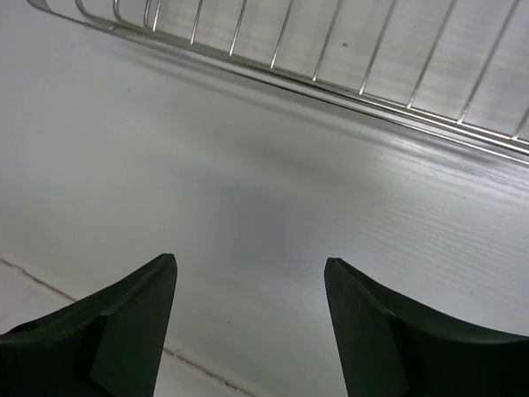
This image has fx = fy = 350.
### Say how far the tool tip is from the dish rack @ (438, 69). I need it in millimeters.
179 mm

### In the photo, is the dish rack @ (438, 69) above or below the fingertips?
above

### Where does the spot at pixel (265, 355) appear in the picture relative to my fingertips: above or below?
below

